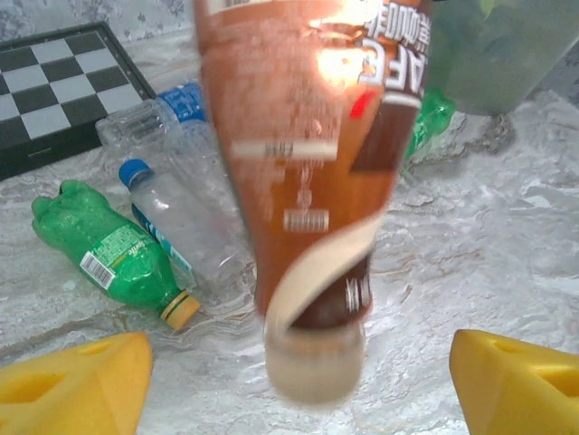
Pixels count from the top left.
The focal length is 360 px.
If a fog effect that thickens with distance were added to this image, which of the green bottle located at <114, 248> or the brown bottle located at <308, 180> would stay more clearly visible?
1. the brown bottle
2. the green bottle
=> 1. the brown bottle
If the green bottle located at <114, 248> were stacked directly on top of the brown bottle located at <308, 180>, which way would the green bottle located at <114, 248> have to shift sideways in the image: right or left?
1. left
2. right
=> 2. right
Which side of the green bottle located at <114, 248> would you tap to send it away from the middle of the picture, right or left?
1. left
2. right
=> 2. right
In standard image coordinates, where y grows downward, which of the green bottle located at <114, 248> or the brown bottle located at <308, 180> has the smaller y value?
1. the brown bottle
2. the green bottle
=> 1. the brown bottle
